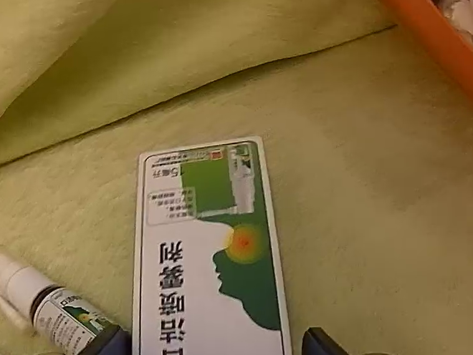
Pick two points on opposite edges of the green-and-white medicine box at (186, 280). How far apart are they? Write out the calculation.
Actual size ≈ 4.9 cm
Edges: (133, 282), (282, 277)
Size in pixels = √((282 − 133)² + (282 − 277)²) = 149 px
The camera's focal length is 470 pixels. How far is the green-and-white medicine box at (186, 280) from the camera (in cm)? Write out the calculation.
Distance = focal length × actual size ÷ size in pixels = 470 × 4.9 ÷ 149 = 15.5 cm
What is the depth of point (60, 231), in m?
0.223
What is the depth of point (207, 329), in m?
0.141
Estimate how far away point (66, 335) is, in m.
0.167
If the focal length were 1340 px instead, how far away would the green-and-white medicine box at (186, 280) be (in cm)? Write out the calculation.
Distance = focal length × actual size ÷ size in pixels = 1340 × 4.9 ÷ 149 = 44.1 cm
